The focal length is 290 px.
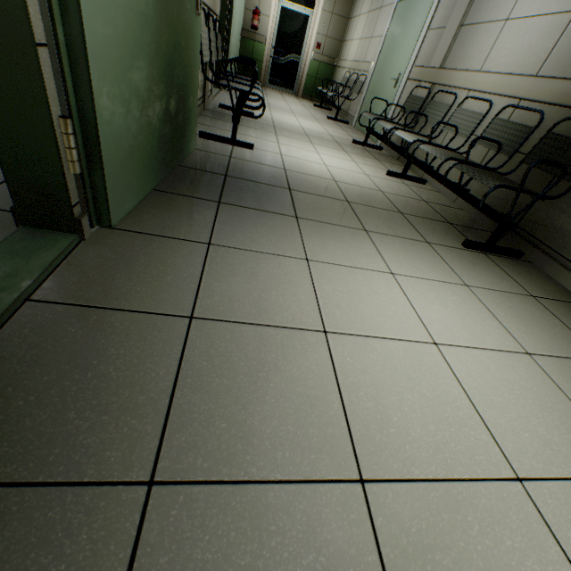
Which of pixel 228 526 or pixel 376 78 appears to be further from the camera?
pixel 376 78

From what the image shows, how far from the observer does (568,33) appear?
2.29 m

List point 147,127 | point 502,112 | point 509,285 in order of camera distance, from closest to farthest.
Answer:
point 147,127 → point 509,285 → point 502,112

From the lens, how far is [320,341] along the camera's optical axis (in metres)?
1.07

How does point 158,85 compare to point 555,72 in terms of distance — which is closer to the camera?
point 158,85

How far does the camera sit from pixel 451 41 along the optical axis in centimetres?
363

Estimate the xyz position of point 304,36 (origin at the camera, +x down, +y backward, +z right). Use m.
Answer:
(-7.23, -8.27, 0.56)

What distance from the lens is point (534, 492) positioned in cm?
81

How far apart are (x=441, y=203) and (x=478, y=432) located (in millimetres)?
2728

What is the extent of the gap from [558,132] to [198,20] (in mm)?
2796

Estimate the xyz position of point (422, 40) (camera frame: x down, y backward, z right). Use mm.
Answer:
(-3649, -4254, 2041)

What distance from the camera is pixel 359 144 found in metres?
4.73

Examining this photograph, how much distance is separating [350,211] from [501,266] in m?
1.17

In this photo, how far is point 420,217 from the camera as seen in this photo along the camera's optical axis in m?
2.52

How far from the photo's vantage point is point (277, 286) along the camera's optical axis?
126 centimetres

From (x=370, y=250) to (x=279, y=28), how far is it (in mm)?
9551

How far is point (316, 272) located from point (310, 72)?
9716 mm

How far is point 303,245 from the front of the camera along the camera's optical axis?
63.2 inches

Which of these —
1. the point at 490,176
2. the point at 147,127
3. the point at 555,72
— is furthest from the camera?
the point at 555,72

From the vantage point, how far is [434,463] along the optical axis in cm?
80

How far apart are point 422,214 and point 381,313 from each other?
172cm

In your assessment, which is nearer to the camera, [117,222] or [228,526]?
[228,526]

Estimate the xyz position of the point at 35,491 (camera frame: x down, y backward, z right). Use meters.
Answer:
(0.41, -0.56, -0.49)
